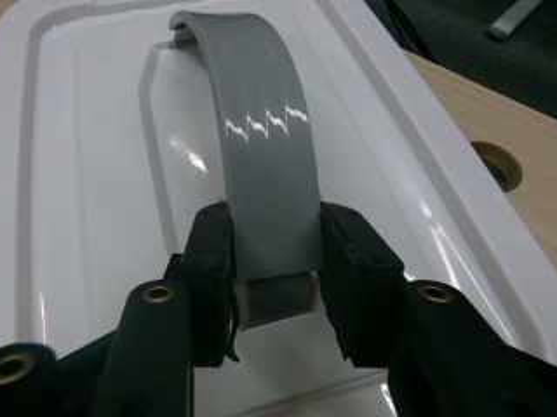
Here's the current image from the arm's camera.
Q: Tell me the distance from the camera to the grey handle @ (267, 174).
A: 99mm.
Q: What's the camera depth reading for the spot at (469, 185)?
A: 196mm.
Q: How far does the spot at (512, 186) lie from the point of view of this shot?
A: 314mm.
Q: Give me the range from the camera to the spot at (408, 310).
A: 71mm.
Q: depth from camera for the spot at (521, 249)
A: 181mm.
